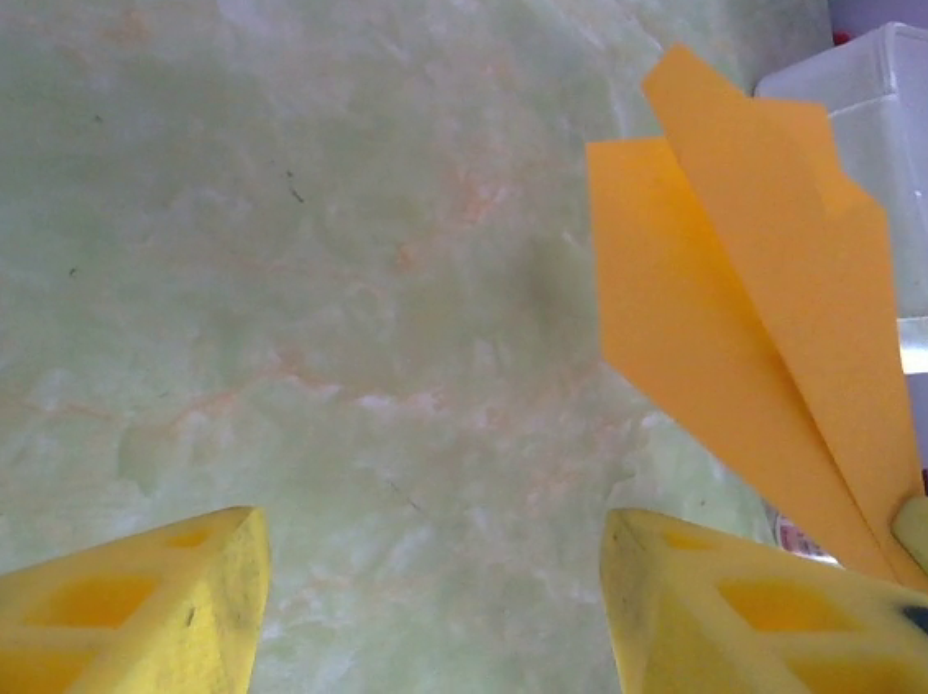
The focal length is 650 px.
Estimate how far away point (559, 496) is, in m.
0.294
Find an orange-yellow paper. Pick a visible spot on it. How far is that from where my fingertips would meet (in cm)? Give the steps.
Where the fingertips would meet: pixel (434, 501), depth ≈ 9.5 cm
Orange-yellow paper: pixel (746, 279), depth ≈ 22.5 cm
Forward = object depth - fingertip depth = 22.5 - 9.5 = 13.0 cm
Right of the fingertips ≈ 11.1 cm
Down from the fingertips ≈ -3.7 cm
Straight-line distance = √(forward² + right² + down²) = √(13.0² + 11.1² + (-3.7)²) = 17.5 cm
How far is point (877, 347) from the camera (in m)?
0.218
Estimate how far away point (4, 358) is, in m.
0.169
